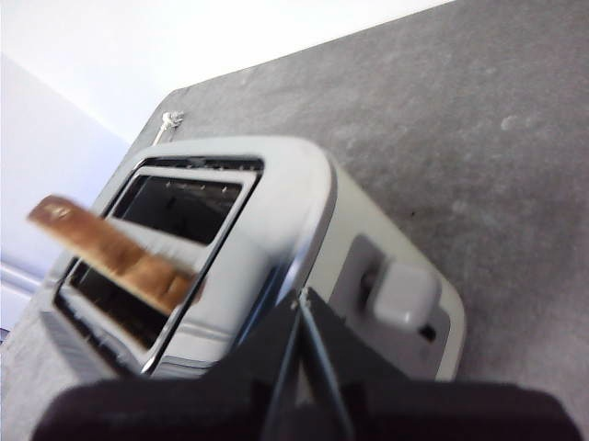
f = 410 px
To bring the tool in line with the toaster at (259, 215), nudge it left.
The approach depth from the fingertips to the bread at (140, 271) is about 7.6cm.
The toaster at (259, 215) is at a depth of 18.5cm.
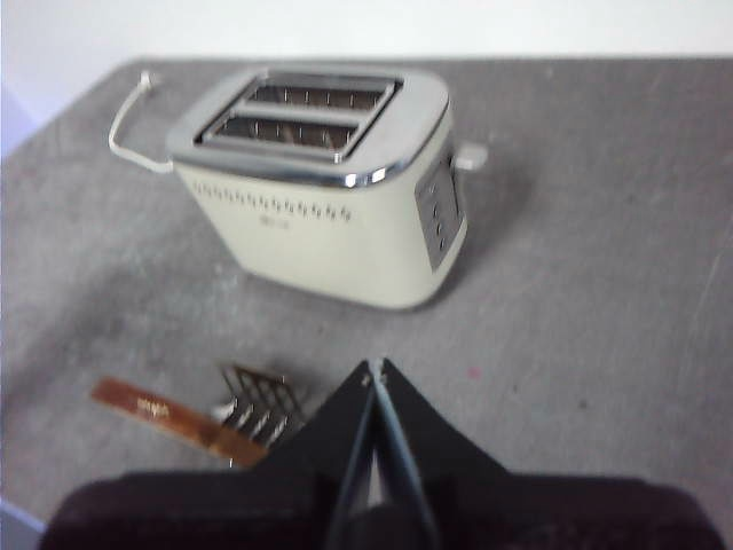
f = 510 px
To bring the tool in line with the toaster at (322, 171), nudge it left.
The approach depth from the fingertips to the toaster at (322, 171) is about 27.8cm.
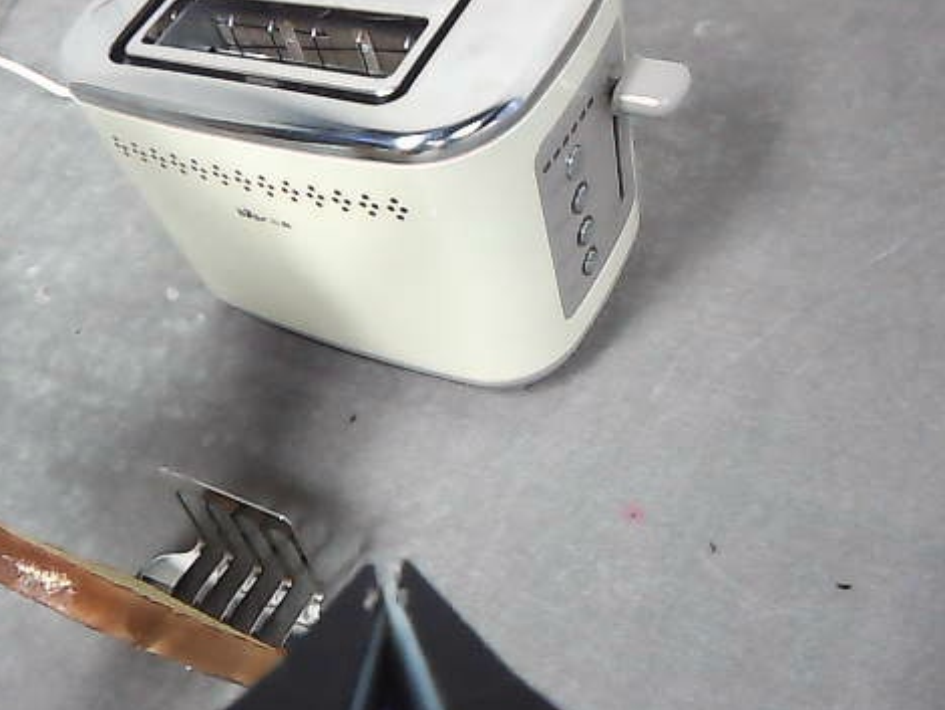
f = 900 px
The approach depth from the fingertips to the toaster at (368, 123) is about 24.8cm.
